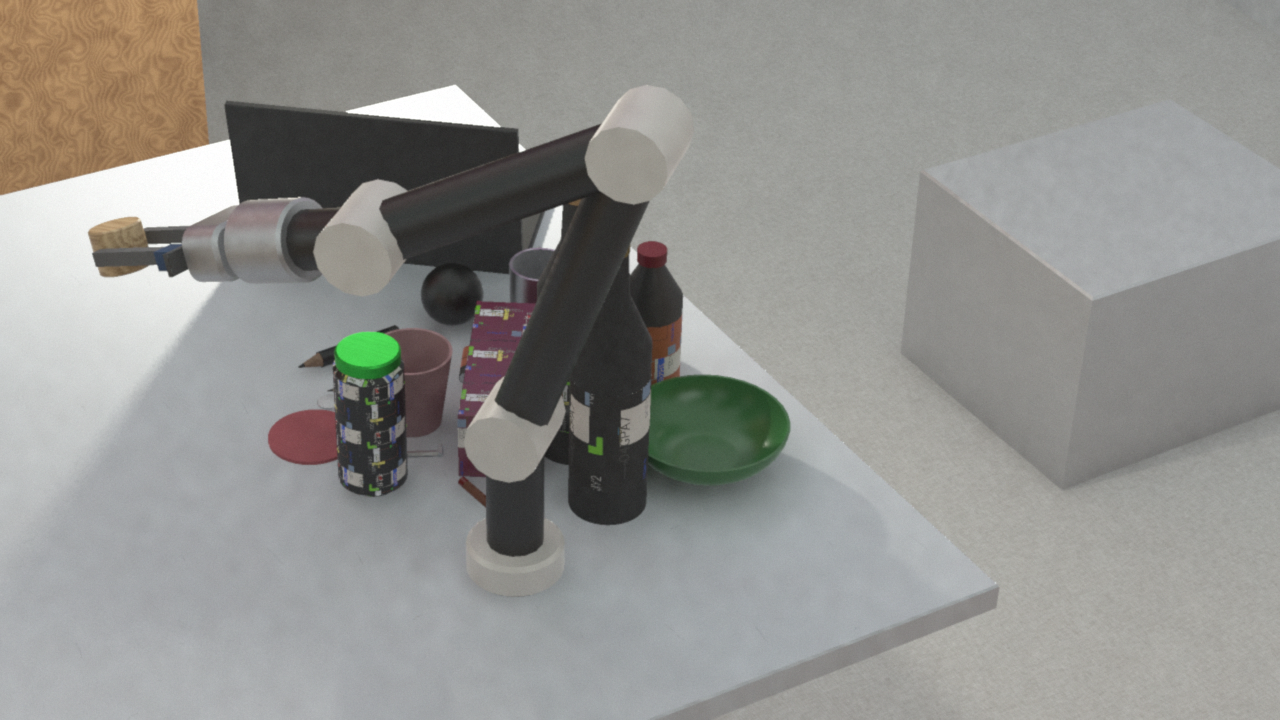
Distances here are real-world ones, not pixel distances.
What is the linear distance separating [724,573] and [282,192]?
2.341ft

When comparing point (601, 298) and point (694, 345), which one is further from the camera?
point (694, 345)

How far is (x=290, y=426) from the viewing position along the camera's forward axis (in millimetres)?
2391

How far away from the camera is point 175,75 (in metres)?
3.62

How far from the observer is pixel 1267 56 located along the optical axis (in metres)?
5.11

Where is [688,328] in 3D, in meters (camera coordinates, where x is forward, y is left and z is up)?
(2.565, -0.052, 0.034)

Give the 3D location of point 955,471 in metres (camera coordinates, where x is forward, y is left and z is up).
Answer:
(3.859, -0.509, -0.180)

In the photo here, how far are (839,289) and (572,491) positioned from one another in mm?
2074

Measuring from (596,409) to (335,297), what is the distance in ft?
1.64

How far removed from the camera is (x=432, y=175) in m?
2.56

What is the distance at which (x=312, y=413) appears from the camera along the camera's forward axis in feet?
7.91

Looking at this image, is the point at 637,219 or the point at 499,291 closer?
the point at 637,219

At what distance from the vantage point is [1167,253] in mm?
3728

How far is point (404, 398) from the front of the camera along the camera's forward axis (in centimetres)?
227.1

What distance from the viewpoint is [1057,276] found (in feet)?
12.06

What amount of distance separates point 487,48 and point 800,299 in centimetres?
112.4

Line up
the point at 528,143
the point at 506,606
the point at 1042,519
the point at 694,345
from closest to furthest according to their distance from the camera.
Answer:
the point at 506,606 < the point at 694,345 < the point at 1042,519 < the point at 528,143
